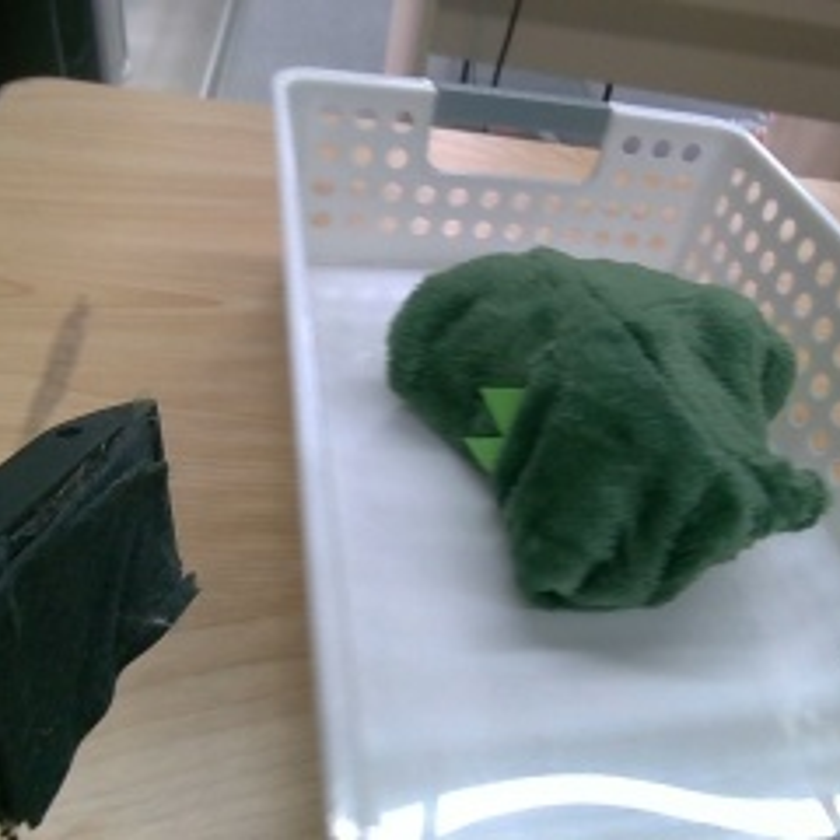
- The green plush toy: how wide?
[A] 4.2 inches [B] 6.8 inches
- [A] 4.2 inches
- Depth to the green plush toy, please.
[A] 13.7 inches [B] 5.5 inches [C] 8.7 inches
- [C] 8.7 inches
